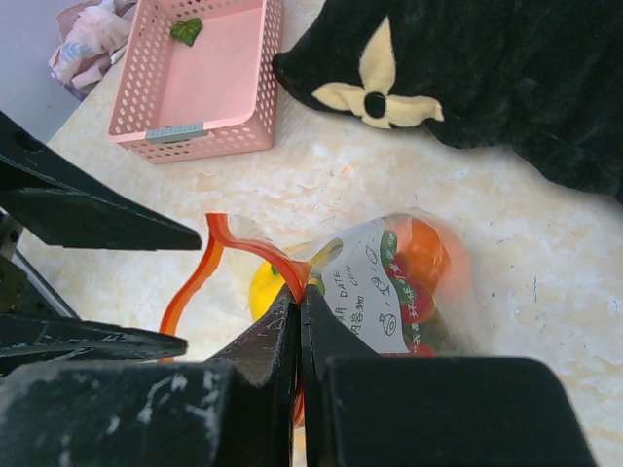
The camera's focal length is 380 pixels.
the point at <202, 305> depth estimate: 18.1 in
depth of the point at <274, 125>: 19.9 in
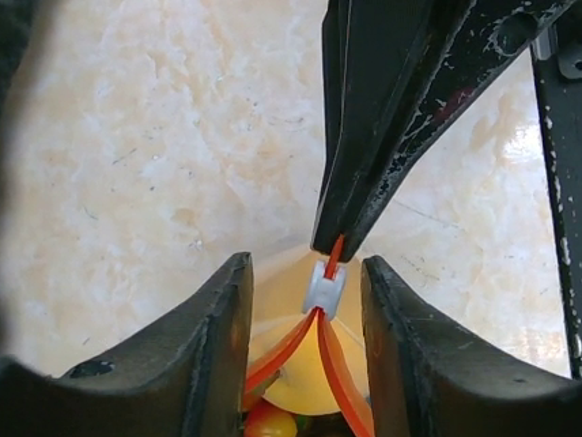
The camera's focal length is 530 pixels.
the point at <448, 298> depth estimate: 14.9 in
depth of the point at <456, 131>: 15.5 in
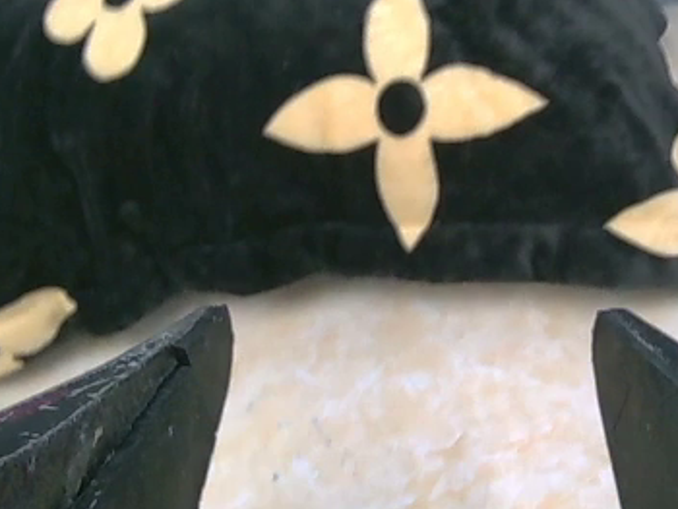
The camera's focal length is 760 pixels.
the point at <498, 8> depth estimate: 17.7 in
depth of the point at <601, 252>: 17.8 in
